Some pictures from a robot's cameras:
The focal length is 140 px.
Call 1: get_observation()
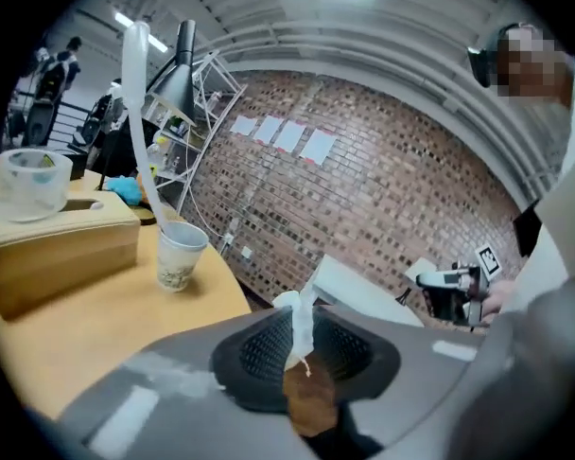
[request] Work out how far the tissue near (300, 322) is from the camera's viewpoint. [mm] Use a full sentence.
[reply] Looking through the camera, the tissue near (300, 322) is about 106 millimetres away.
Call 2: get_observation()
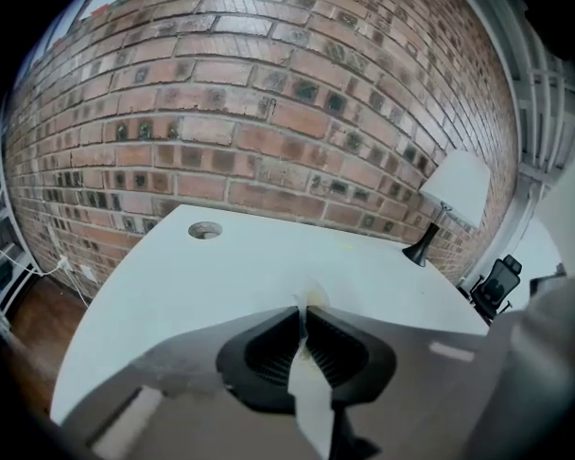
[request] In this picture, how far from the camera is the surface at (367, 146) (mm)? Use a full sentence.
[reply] The surface at (367, 146) lies at roughly 289 millimetres from the camera.
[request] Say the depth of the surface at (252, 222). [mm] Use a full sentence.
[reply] The surface at (252, 222) is at a depth of 306 millimetres.
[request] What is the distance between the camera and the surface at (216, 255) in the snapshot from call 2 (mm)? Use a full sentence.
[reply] The surface at (216, 255) in the snapshot from call 2 has a depth from the camera of 196 millimetres.
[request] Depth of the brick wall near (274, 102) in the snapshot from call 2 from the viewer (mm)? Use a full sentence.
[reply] Relative to the camera, the brick wall near (274, 102) in the snapshot from call 2 sits at a depth of 228 millimetres.
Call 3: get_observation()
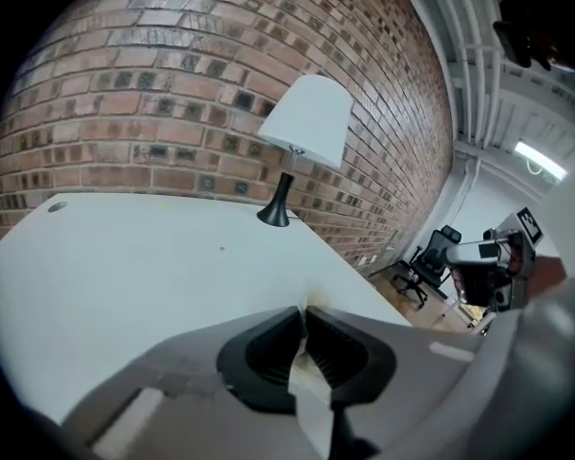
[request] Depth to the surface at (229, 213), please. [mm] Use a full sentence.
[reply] The surface at (229, 213) appears at a camera distance of 359 millimetres.
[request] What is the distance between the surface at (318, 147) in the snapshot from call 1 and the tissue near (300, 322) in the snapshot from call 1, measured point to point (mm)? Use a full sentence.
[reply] distance from the surface at (318, 147) in the snapshot from call 1 to the tissue near (300, 322) in the snapshot from call 1 is roughly 1319 millimetres
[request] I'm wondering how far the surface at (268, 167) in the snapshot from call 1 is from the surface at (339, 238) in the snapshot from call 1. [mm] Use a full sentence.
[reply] The surface at (339, 238) in the snapshot from call 1 and the surface at (268, 167) in the snapshot from call 1 are 904 millimetres apart.
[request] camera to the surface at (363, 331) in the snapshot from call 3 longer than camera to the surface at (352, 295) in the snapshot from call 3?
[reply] Nope.
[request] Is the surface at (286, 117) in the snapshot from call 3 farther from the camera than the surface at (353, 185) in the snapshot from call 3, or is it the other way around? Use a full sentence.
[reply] Of the surface at (286, 117) in the snapshot from call 3 and the surface at (353, 185) in the snapshot from call 3, the more distant from the viewpoint is the surface at (353, 185) in the snapshot from call 3.
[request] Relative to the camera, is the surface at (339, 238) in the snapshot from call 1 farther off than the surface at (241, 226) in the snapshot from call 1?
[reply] Nope.
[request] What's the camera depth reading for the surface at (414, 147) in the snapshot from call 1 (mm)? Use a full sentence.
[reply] From where the picture was taken, the surface at (414, 147) in the snapshot from call 1 is about 857 millimetres away.
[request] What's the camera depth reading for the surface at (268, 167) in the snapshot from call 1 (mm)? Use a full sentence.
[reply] The camera's distance to the surface at (268, 167) in the snapshot from call 1 comes out to 1278 millimetres.
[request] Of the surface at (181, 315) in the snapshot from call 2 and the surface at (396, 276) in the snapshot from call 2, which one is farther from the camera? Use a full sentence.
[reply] Seen from the camera, of the surface at (396, 276) in the snapshot from call 2 and the surface at (181, 315) in the snapshot from call 2 the further one is the surface at (396, 276) in the snapshot from call 2.
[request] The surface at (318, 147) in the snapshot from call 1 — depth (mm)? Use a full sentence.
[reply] The surface at (318, 147) in the snapshot from call 1 sits 1127 millimetres from the camera.
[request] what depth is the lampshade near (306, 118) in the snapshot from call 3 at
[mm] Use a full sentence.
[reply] The scene depth at the lampshade near (306, 118) in the snapshot from call 3 is 234 millimetres.
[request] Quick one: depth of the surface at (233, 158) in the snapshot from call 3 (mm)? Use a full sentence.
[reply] The camera sees the surface at (233, 158) in the snapshot from call 3 at a depth of 373 millimetres.
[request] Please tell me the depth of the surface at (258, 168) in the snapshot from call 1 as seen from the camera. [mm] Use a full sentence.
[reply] The camera's distance to the surface at (258, 168) in the snapshot from call 1 comes out to 1310 millimetres.
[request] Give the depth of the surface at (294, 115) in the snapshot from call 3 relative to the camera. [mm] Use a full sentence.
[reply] The camera's distance to the surface at (294, 115) in the snapshot from call 3 comes out to 234 millimetres.
